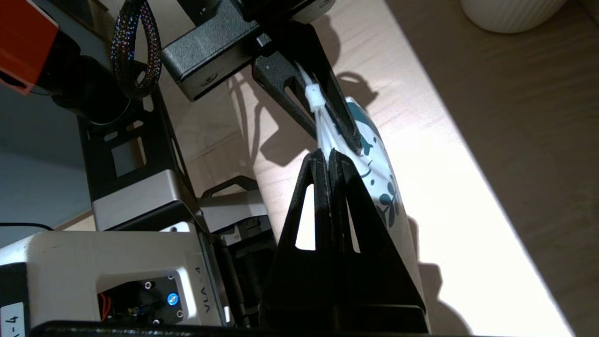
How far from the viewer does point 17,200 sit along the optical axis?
0.949m

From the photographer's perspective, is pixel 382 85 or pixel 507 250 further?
pixel 382 85

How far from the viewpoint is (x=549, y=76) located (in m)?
0.275

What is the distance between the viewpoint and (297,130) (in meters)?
0.323

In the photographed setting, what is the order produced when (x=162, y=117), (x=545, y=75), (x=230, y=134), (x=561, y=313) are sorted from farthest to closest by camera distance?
(x=230, y=134) > (x=162, y=117) > (x=545, y=75) > (x=561, y=313)

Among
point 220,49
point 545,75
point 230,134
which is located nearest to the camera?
point 220,49

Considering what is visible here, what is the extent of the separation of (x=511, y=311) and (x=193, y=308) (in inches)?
13.00

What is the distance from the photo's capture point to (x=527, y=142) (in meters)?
0.265

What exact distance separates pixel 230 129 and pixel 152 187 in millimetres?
860

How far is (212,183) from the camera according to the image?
1233mm

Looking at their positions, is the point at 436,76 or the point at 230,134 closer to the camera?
the point at 436,76

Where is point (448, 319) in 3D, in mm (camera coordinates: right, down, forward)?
(121, 125, 244)

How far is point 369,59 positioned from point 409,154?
11.4 centimetres

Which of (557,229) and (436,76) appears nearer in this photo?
(557,229)

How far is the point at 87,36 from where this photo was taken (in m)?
1.270

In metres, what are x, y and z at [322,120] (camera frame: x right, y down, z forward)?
(0.011, -0.024, 0.154)

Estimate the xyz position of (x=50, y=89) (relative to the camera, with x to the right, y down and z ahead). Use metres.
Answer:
(-0.322, -0.099, 0.385)

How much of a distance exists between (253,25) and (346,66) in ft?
0.644

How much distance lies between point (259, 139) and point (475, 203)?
0.220 metres

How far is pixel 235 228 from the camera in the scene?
0.901 m

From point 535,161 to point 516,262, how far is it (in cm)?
8.8

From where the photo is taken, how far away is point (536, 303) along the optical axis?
232 millimetres

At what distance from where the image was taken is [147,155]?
1.559ft
